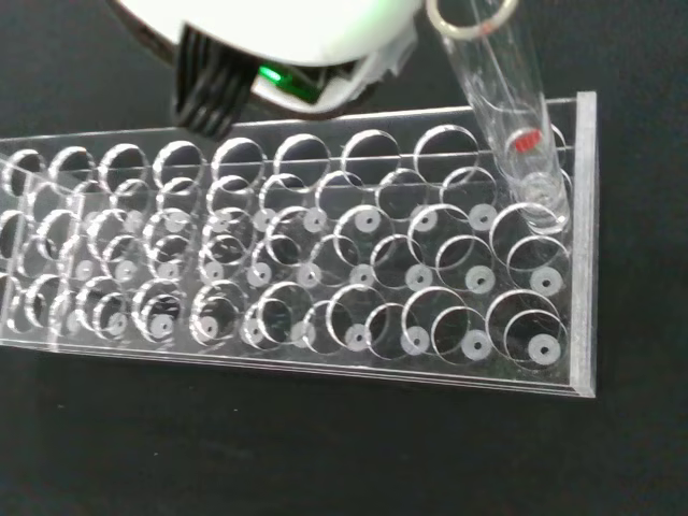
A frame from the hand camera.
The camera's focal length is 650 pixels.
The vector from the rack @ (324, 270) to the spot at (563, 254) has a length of 9.7 cm.
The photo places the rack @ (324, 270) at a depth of 28.0 cm.
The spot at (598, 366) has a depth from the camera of 23.4 cm.
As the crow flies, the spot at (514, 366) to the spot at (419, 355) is 3.6 cm.
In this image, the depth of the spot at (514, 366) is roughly 24.3 cm.
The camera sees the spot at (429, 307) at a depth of 26.0 cm.
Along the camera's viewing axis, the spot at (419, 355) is 25.7 cm out.
